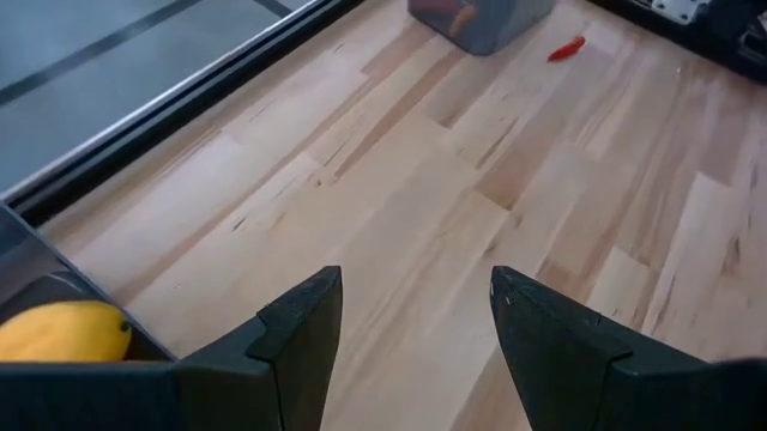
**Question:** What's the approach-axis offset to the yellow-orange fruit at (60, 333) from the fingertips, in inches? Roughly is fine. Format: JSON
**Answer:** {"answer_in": 3}

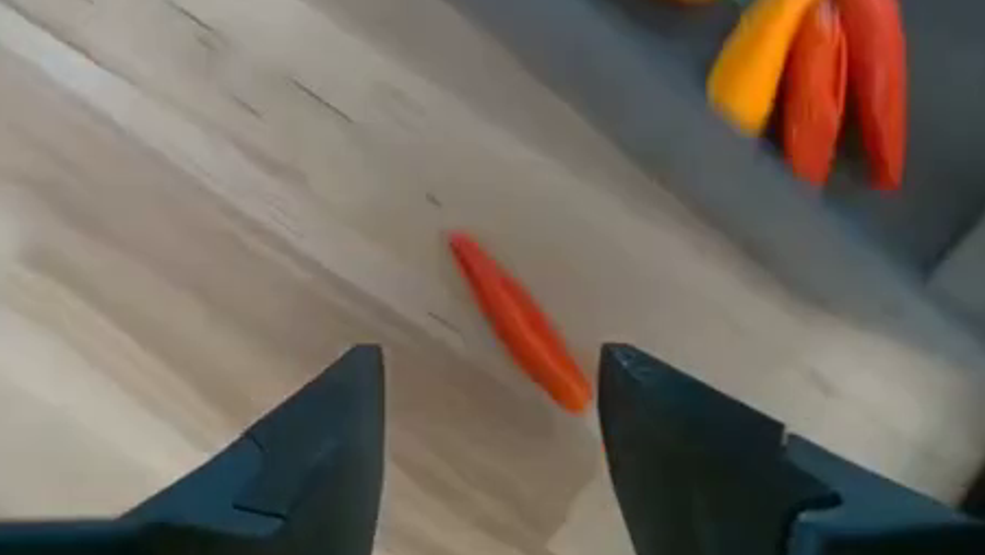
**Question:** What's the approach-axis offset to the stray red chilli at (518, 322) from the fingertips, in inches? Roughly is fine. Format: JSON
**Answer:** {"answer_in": 3}

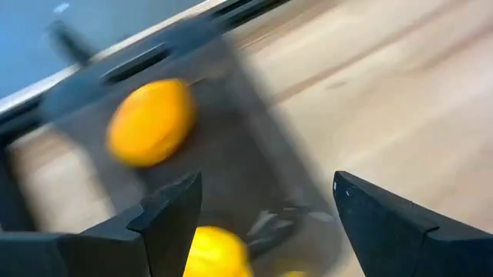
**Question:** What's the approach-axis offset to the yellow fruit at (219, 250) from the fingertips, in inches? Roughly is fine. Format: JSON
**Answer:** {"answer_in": 2}

